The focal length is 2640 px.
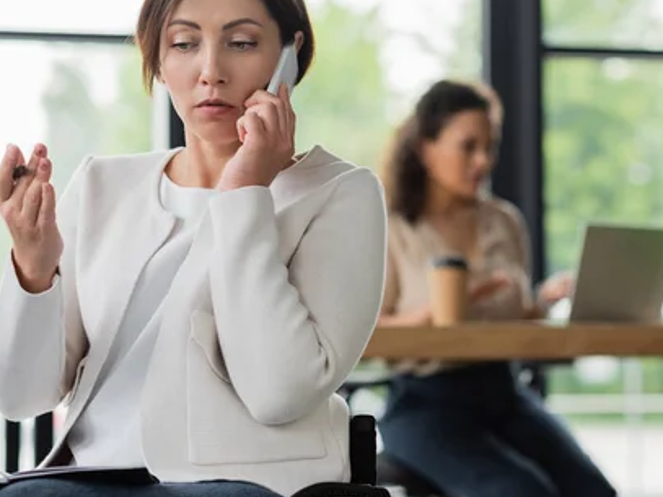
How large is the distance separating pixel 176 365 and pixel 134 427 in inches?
4.6

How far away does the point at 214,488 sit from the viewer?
2819 millimetres

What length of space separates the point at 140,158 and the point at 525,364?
3.12 metres

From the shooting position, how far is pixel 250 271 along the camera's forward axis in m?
2.98

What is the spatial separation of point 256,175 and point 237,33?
0.92 ft

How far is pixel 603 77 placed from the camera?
29.1 ft

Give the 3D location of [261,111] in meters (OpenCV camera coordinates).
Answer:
(-0.08, -0.16, 3.16)

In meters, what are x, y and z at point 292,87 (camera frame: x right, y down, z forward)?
(-0.05, -0.21, 3.41)

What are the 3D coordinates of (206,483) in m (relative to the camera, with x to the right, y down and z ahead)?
(-0.14, 0.26, 2.90)

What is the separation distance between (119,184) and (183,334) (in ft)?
1.57

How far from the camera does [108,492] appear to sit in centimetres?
270

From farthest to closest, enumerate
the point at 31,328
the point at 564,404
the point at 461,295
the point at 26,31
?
the point at 564,404, the point at 26,31, the point at 461,295, the point at 31,328

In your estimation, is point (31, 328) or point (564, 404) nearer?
point (31, 328)

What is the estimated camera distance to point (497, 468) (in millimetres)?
5442

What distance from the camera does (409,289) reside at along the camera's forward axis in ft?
20.4

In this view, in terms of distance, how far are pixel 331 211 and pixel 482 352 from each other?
191 centimetres

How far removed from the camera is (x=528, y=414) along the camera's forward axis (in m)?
5.89

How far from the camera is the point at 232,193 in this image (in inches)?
121

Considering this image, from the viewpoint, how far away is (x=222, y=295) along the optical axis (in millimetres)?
2999

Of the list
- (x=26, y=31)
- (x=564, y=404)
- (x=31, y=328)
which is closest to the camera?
(x=31, y=328)

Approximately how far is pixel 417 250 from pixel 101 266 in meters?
2.97

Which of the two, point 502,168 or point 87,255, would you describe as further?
point 502,168

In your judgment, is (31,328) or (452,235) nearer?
(31,328)
